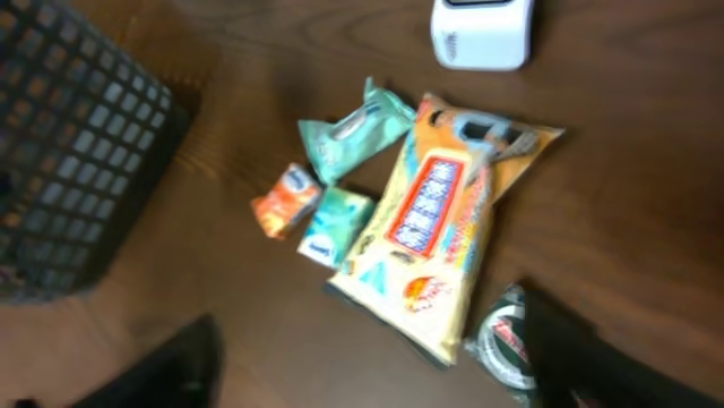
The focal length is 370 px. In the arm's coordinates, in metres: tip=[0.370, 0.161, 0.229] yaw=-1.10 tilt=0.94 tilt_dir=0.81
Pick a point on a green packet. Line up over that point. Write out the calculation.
Green packet: pixel (506, 339)
Going straight down, the gripper lands at: (479, 361)
Offset right in the picture: about 0.021 m
Offset up in the picture: about 0.015 m
Picture right, in the arm's axes = (cos(yaw), sin(yaw)) = (cos(-1.10), sin(-1.10)) = (0.454, -0.891)
Picture up, in the arm's axes = (-sin(yaw), cos(yaw)) = (0.891, 0.454)
Move = offset right * picture right + offset up * picture up = 0.021 * (0.454, -0.891) + 0.015 * (0.891, 0.454) = (0.023, -0.012) m
Target = tip + move = (0.370, 0.161) + (0.023, -0.012) = (0.393, 0.149) m
Length of the move = sqrt(0.023^2 + (-0.012)^2) = 0.026 m
Already lined up (within 0.02 m)? 0.026 >= 0.02, so no
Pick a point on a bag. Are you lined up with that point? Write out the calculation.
Bag: pixel (440, 227)
Going straight down, the gripper lands at: (479, 361)
Offset right in the picture: about -0.014 m
Offset up in the picture: about 0.098 m
Picture right, in the arm's axes = (cos(yaw), sin(yaw)) = (cos(-1.10), sin(-1.10)) = (0.454, -0.891)
Picture up, in the arm's axes = (-sin(yaw), cos(yaw)) = (0.891, 0.454)
Move = offset right * picture right + offset up * picture up = -0.014 * (0.454, -0.891) + 0.098 * (0.891, 0.454) = (0.081, 0.057) m
Target = tip + move = (0.370, 0.161) + (0.081, 0.057) = (0.451, 0.218) m
Length of the move = sqrt(0.081^2 + 0.057^2) = 0.099 m
Lined up (within 0.02 m)? 0.099 >= 0.02, so no
